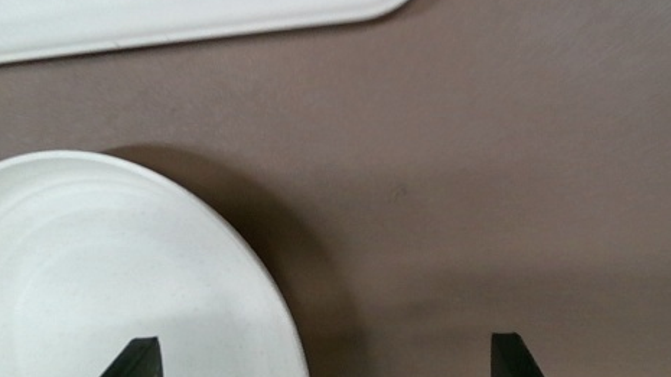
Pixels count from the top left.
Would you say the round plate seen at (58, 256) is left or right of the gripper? left
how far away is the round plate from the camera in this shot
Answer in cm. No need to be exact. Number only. 25
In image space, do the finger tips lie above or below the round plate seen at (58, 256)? below
